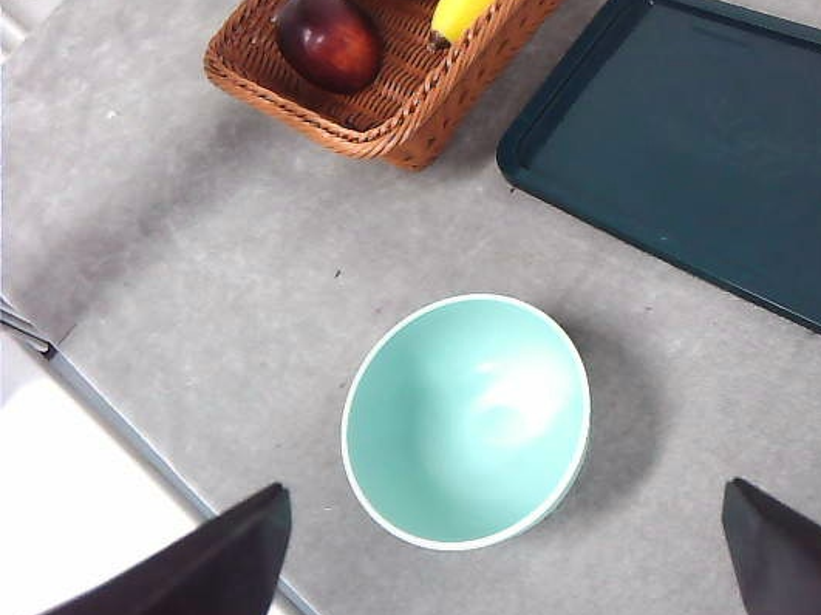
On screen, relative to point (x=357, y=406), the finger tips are lower.
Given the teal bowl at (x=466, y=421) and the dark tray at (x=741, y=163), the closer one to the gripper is the teal bowl.
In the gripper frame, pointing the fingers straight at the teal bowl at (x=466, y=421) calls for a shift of 2.2 cm to the left and 10.6 cm down.
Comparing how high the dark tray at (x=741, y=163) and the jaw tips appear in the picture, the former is higher.
